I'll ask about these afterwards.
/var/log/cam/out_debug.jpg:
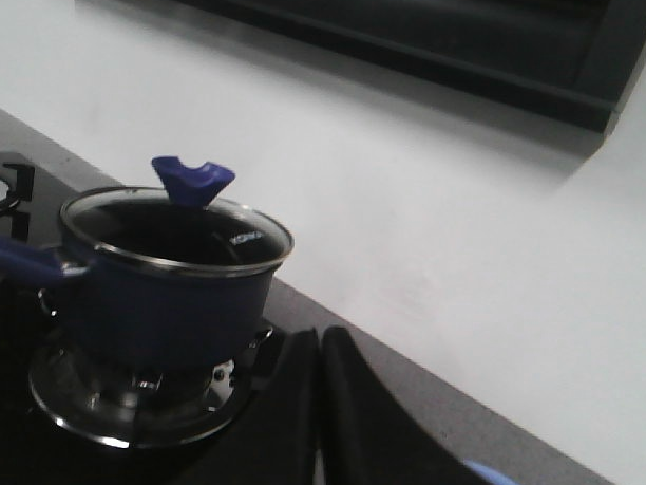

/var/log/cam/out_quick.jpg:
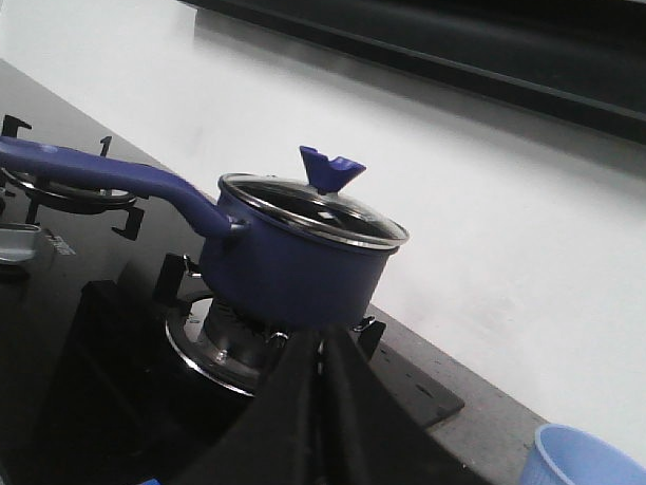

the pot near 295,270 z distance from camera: 393 mm
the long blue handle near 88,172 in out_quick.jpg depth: 288 mm
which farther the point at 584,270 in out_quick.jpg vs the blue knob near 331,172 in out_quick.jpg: the point at 584,270 in out_quick.jpg
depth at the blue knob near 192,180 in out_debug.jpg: 384 mm
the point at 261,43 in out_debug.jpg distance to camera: 655 mm
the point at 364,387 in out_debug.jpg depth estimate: 86 mm
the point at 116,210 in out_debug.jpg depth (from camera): 386 mm
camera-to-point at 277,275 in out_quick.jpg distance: 396 mm
